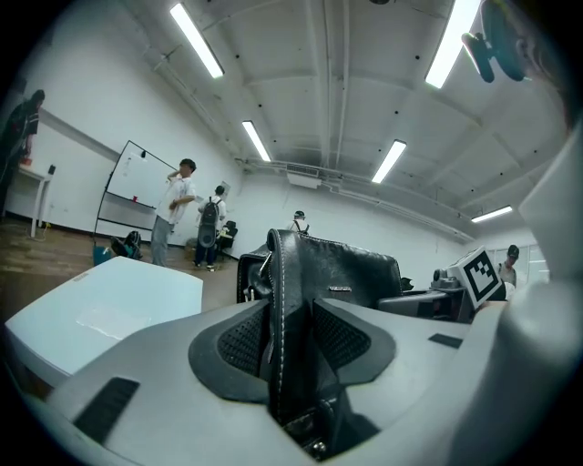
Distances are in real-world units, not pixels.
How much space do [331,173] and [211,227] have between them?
3.24 metres

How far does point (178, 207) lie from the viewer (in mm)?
1539

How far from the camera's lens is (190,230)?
131.55 inches

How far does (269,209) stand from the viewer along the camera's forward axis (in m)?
4.45

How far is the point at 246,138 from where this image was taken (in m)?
3.31

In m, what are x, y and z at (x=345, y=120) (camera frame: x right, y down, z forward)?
(1.081, -2.279, 2.248)

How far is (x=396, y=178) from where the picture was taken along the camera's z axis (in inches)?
130.51

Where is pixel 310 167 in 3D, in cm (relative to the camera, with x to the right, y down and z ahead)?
(44.8, -166.7, 330.9)

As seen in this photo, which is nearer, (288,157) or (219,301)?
(219,301)

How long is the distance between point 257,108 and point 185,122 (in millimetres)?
1668

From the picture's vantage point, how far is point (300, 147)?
10.592ft

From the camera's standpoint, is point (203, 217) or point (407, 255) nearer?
point (203, 217)

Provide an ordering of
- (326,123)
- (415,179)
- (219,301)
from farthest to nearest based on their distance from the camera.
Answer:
1. (415,179)
2. (326,123)
3. (219,301)

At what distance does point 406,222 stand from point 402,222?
17.3cm

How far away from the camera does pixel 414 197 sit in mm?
3548

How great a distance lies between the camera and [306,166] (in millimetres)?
3315

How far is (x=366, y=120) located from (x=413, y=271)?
433.9 cm
